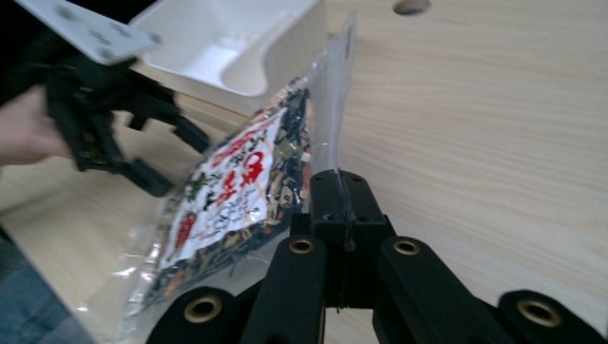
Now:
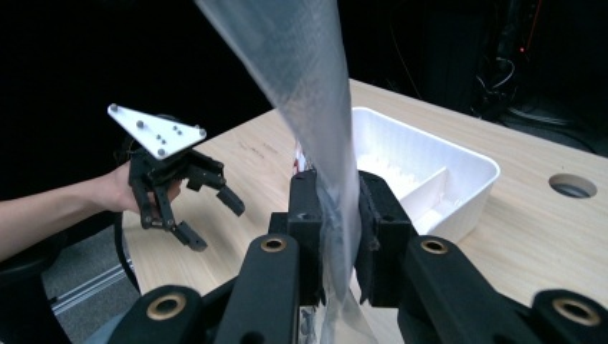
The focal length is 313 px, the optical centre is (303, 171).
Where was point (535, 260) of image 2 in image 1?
[380, 72]
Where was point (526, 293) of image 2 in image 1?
[373, 99]
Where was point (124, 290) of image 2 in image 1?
hidden
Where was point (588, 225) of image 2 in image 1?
[421, 32]
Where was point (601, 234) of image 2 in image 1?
[431, 35]
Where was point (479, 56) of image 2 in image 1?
out of view
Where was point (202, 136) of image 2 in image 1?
moved
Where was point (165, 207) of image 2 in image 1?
moved
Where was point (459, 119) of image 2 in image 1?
out of view
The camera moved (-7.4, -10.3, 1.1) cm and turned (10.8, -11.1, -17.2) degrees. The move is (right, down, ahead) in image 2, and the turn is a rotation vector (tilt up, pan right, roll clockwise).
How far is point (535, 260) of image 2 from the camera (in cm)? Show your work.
In image 1: (380, 72)
Lens distortion: small
With the camera's turn undone = (380, 72) rotated by (-10.8, 11.1, 17.2) degrees = (463, 165)
Shift in y = 165 − 260 = -95 px
Pixels from centre = 165 − 171 = -6 px
Depth = (focal length × move down − pixels from centre × move ahead) ÷ shift = (313 × (-10.3) − (-6) × 1.1) ÷ (-95) = (-3223.9 − (-6.6)) ÷ (-95) = -3217.3 ÷ (-95) = 33.9 cm
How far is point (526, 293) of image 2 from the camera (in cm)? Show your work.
In image 1: (373, 99)
Lens distortion: small
With the camera's turn undone = (373, 99) rotated by (-10.8, 11.1, 17.2) degrees = (448, 190)
Shift in y = 190 − 293 = -103 px
Pixels from centre = 190 − 171 = 19 px
Depth = (focal length × move down − pixels from centre × move ahead) ÷ shift = (313 × (-10.3) − 19 × 1.1) ÷ (-103) = (-3223.9 − 20.9) ÷ (-103) = -3244.8 ÷ (-103) = 31.5 cm
